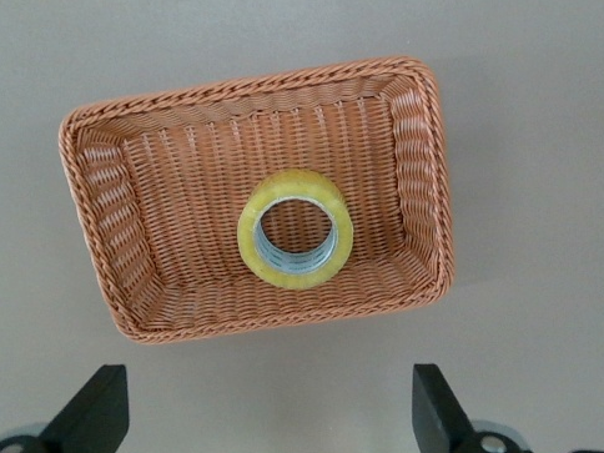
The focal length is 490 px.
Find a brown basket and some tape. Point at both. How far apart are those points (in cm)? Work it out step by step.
Brown basket: at (166, 167), depth ≈ 49.9 cm
Tape: at (282, 268), depth ≈ 48.4 cm
Gap across the image ≈ 15.8 cm
Depth gap = 49.9 − 48.4 = 1.5 cm
Distance = √(gap across the image² + depth gap²) = √(15.8² + 1.5²) = 15.9 cm
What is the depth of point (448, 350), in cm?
56.1
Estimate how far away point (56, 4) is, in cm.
45.7
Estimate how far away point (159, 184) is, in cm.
50.4
